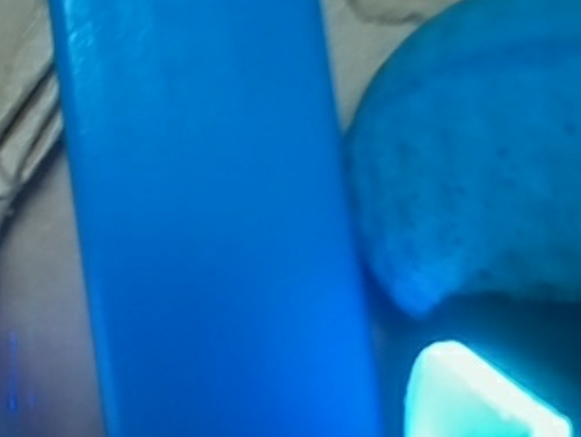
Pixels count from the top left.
### Could you work out the distance between pixel (2, 302) and pixel (76, 350) in cm?
roughly 1.1 centimeters

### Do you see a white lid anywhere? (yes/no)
no

### What is the distance between pixel (4, 334) and pixel (20, 32), measured point to point in cm?
roughly 4.0 centimeters

### Is there a blue block in this image? (yes/no)
yes

